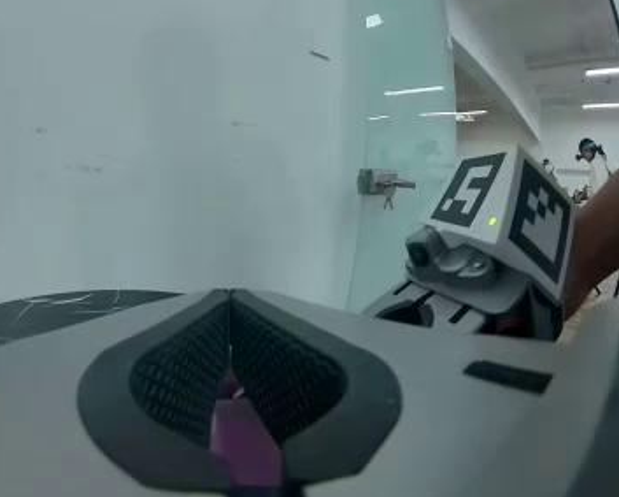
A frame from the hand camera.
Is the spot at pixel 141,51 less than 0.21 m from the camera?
No

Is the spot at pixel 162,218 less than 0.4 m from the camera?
No

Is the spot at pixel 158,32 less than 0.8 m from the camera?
Yes

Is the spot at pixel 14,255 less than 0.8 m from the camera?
Yes

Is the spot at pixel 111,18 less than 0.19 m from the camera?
No

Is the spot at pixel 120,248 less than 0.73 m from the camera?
Yes

